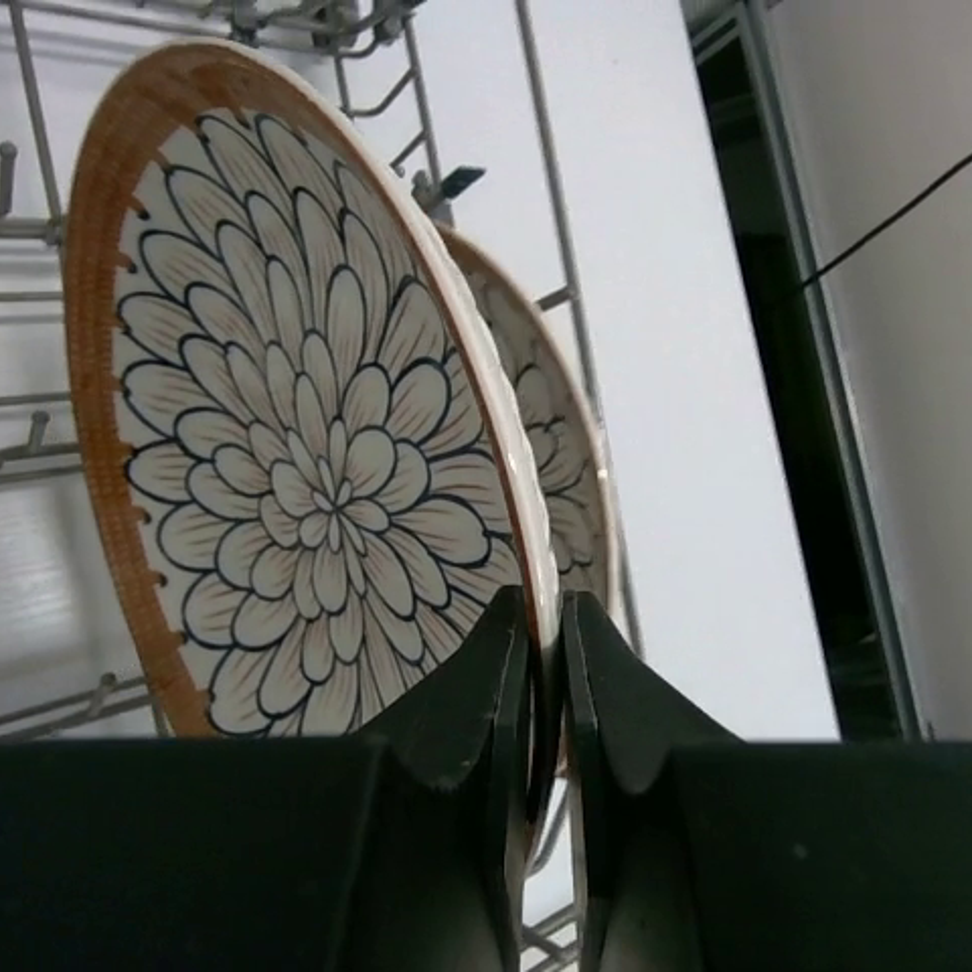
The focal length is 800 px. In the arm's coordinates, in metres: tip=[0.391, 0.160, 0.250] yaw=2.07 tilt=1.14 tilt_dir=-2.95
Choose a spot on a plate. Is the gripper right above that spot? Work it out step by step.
Plate: pixel (318, 501)
Spot straight below the gripper: (404, 621)
Gap right in the image ~ -0.016 m
Gap up in the image ~ 0.033 m
Image right, in the arm's axes = (cos(yaw), sin(yaw)) = (cos(2.07), sin(2.07)) = (-0.479, 0.878)
Image up, in the arm's axes = (-sin(yaw), cos(yaw)) = (-0.878, -0.479)
Move = gap right * image right + gap up * image up = -0.016 * (-0.479, 0.878) + 0.033 * (-0.878, -0.479) = (-0.021, -0.030) m
Target = tip + move = (0.391, 0.160) + (-0.021, -0.030) = (0.370, 0.130) m
Distance to move = sqrt((-0.021)**2 + (-0.030)**2) = 0.037 m
Lined up (within 0.02 m)? 0.037 >= 0.02, so no
